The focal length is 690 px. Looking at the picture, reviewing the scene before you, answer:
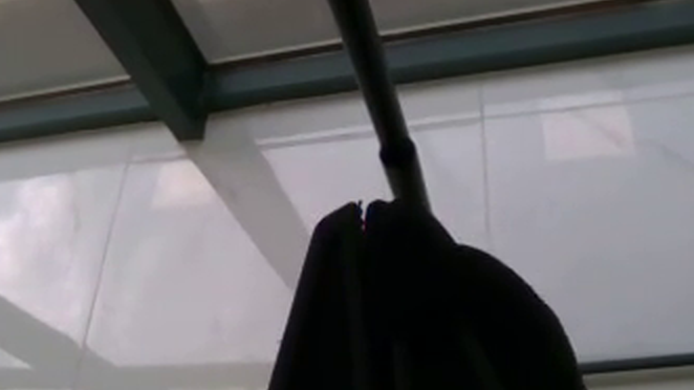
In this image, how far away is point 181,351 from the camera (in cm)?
127.3

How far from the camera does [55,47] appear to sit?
1.507 metres

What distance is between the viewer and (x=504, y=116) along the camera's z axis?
1.392 metres

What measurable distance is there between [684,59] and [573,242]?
0.437 metres

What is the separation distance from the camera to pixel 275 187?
4.668 ft

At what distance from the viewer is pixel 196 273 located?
4.448 feet

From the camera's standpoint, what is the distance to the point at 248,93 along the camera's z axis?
152.9cm

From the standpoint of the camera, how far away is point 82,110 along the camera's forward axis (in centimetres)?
158.1

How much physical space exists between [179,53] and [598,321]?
0.971 m

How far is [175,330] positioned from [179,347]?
38 mm

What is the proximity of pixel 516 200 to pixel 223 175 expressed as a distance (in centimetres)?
60.8

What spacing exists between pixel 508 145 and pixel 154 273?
75.1 centimetres

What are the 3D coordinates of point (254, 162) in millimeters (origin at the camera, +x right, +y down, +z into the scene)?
(-199, -67, 1467)

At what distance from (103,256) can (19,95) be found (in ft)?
1.679

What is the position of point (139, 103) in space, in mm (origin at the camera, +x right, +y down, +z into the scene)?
(-475, -207, 1555)

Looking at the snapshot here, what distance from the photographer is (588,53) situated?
4.590ft

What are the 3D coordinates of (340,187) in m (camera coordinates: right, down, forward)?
(-0.015, -0.012, 1.386)

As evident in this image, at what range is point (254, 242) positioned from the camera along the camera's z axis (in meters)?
1.366
